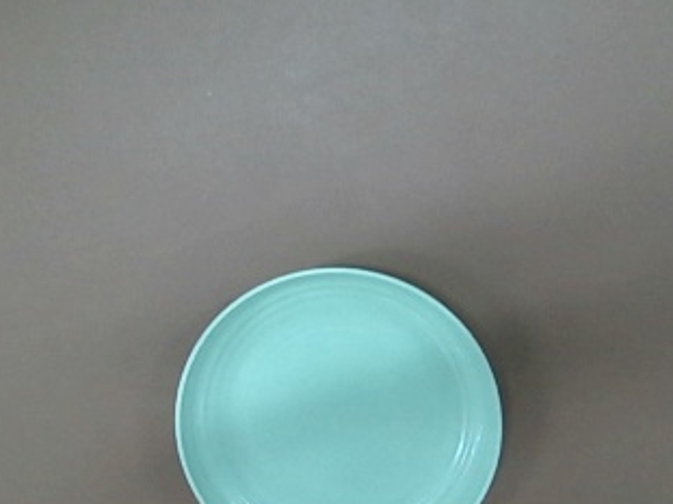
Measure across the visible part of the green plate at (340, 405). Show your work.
Physical size ~ 19.6 cm
Edge pixels: (176, 422), (500, 422)
Apparent size = 500 - 176 = 324 px
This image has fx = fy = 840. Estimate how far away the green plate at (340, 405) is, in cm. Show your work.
Depth = focal length * physical size / apparent size = 840 * 19.6 / 324 = 50.8 cm
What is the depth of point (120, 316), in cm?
52.2
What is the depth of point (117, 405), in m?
0.534
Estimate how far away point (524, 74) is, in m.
0.480
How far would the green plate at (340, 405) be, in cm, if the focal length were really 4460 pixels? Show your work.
Depth = focal length * physical size / apparent size = 4460 * 19.6 / 324 = 269.8 cm
